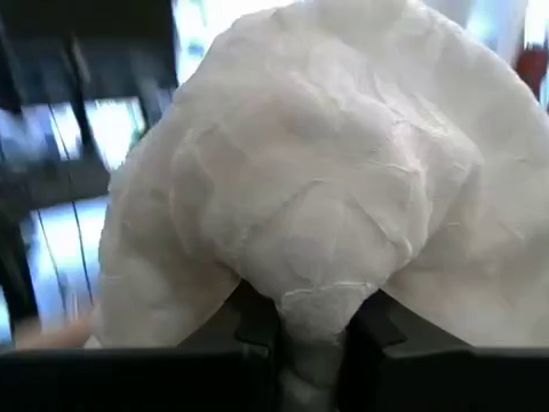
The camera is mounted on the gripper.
does the camera sit more than 51 millimeters from pixel (260, 88)
(yes/no) Yes.
does the camera sit more than 100 millimeters from pixel (364, 213)
(yes/no) No.
does the camera sit more than 40 millimeters from pixel (176, 304)
(yes/no) Yes.
does the camera sit more than 150 millimeters from pixel (452, 107)
(yes/no) No.
does the camera sit more than 180 millimeters from pixel (271, 211)
(yes/no) No.
does the camera sit more than 200 millimeters from pixel (350, 23)
(yes/no) No.
What is the depth value of pixel (506, 201)? 101 millimeters.
Checking: how far is pixel (271, 211) from pixel (176, 304)? 42 millimeters.
